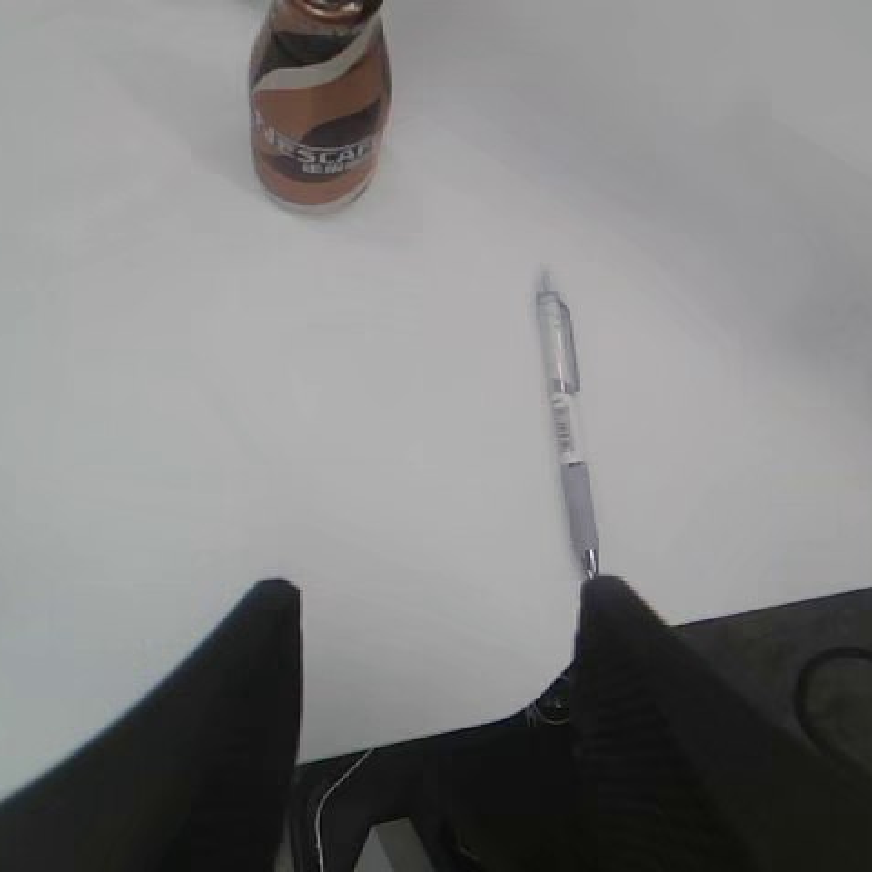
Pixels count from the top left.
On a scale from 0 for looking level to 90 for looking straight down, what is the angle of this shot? 75°
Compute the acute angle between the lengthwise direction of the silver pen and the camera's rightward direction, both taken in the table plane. 84°
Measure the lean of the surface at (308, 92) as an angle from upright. 13°
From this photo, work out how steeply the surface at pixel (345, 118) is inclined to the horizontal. 78°
